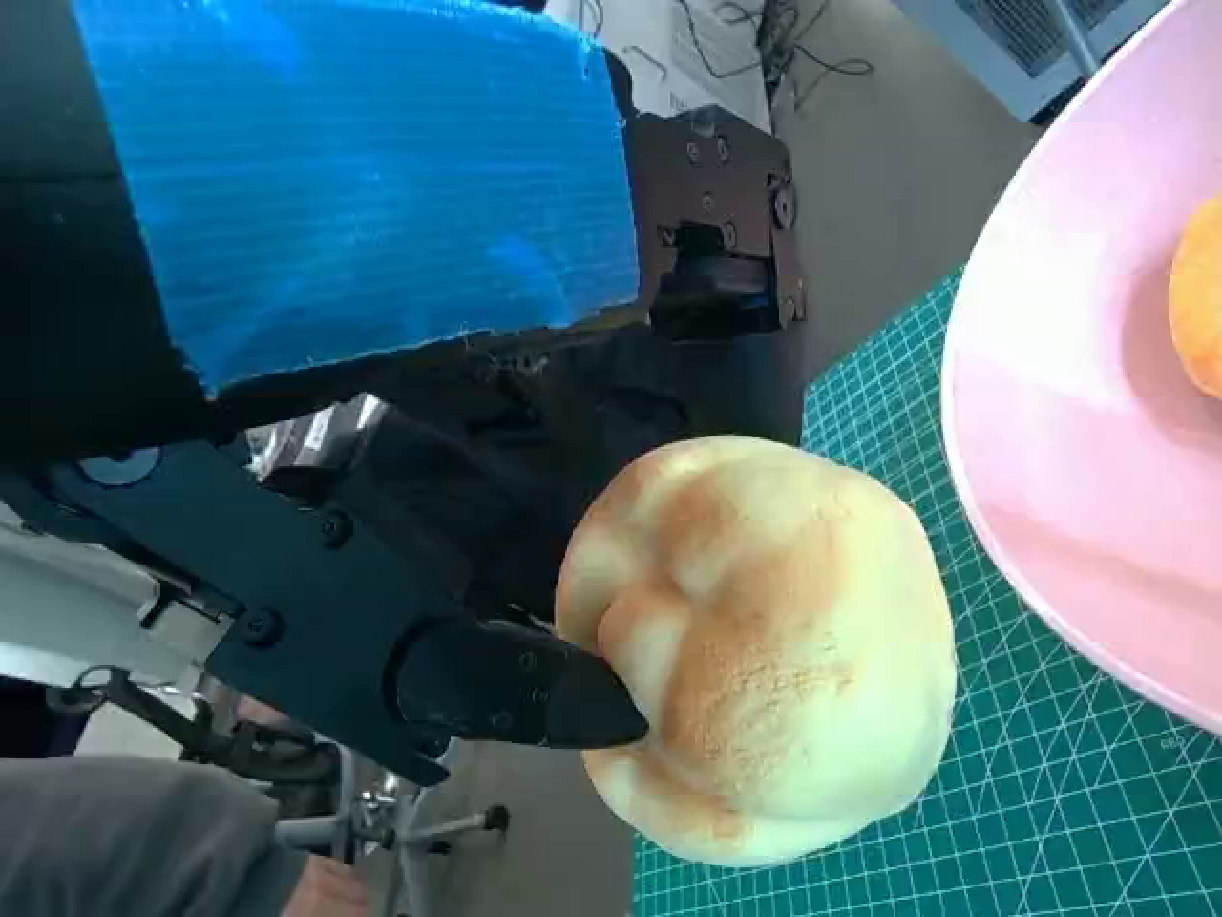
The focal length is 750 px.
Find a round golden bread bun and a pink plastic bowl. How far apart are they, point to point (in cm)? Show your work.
Round golden bread bun: at (1194, 297), depth ≈ 19.6 cm
Pink plastic bowl: at (1083, 444), depth ≈ 21.0 cm
Gap across the image ≈ 4.3 cm
Depth gap = 21.0 - 19.6 = 1.4 cm
Straight-line distance = √(gap across the image² + depth gap²) = √(4.3² + 1.4²) = 4.5 cm
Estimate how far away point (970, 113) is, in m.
1.578
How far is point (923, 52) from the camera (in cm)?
181.9
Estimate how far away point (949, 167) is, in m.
1.566
